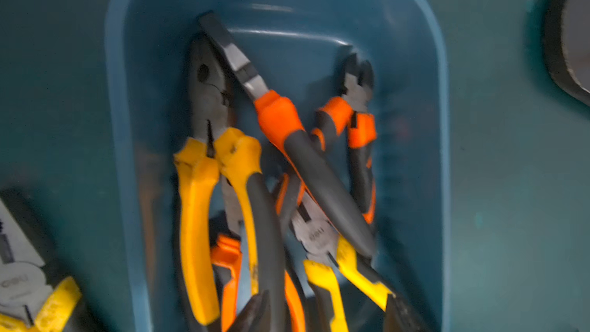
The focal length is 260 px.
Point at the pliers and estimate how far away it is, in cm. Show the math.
Position in the image: (220, 152)
Opposite edges: (180, 197), (268, 191)
Apparent size = sqrt((268 - 180)**2 + (197 - 191)**2) = 88 px
Physical size ~ 4.8 cm
Depth = focal length * physical size / apparent size = 260 * 4.8 / 88 = 14.2 cm
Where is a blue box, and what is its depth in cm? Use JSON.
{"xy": [303, 0], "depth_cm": 15.4}
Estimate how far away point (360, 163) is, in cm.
19.0
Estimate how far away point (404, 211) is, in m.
0.193
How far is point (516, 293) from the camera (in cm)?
29.5
